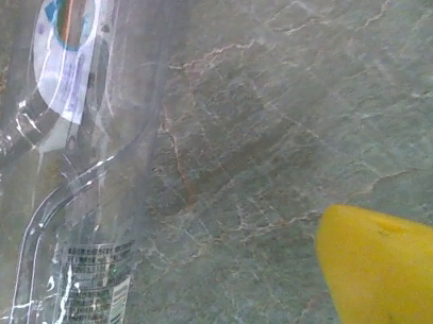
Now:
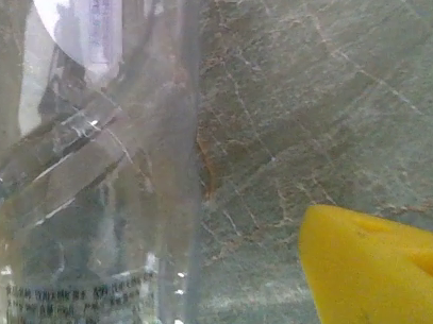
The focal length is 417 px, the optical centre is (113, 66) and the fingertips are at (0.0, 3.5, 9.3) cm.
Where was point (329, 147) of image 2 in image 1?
[268, 170]
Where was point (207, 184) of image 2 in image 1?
[186, 200]
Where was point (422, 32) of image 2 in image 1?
[322, 89]
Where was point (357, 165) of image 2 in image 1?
[289, 182]
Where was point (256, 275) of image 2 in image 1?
[225, 268]
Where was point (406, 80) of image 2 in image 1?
[315, 122]
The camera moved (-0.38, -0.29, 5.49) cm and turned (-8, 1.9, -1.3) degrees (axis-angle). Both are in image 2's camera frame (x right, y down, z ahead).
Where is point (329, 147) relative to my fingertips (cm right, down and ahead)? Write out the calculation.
Match in image 1: (268, 170)
Lens distortion: small
Without the rotation = (268, 170) rotated by (8, -1.9, 1.3) degrees = (247, 112)
Parallax in x = 247 - 329 = -82 px
Pixels from centre = 247 - 113 = 134 px
Depth = (focal length × move right - pixels from centre × move ahead) / parallax = (417 × (-0.38) - 134 × 5.49) / (-82) = (-158.46 - 735.66) / (-82) = -894.12 / (-82) = 10.9 cm
Right of the camera = (x - centre x) × depth / focal length = (329 - 113) × 10.9 / 417 = 5.6 cm
Down from the camera = (y - centre y) × depth / focal length = (147 - 66) × 10.9 / 417 = 2.1 cm
Offset = (right, down, depth) - fingertips = (5.6, 2.1, 10.9) - (0.0, 3.5, 9.3) = (5.6, -1.4, 1.6) cm
Between the fingers? no
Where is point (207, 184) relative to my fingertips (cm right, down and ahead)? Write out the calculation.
Match in image 1: (186, 200)
Lens distortion: small
Without the rotation = (186, 200) rotated by (8, -1.9, 1.3) degrees = (167, 139)
Parallax in y = 139 - 184 = -45 px
Pixels from centre = 139 - 66 = 73 px
Depth = (focal length × move down - pixels from centre × move ahead) / parallax = (417 × (-0.29) - 73 × 5.49) / (-45) = (-120.93 - 400.77) / (-45) = -521.7 / (-45) = 11.6 cm
Right of the camera = (x - centre x) × depth / focal length = (207 - 113) × 11.6 / 417 = 2.6 cm
Down from the camera = (y - centre y) × depth / focal length = (184 - 66) × 11.6 / 417 = 3.3 cm
Offset = (right, down, depth) - fingertips = (2.6, 3.3, 11.6) - (0.0, 3.5, 9.3) = (2.6, -0.2, 2.3) cm
Between the fingers? no
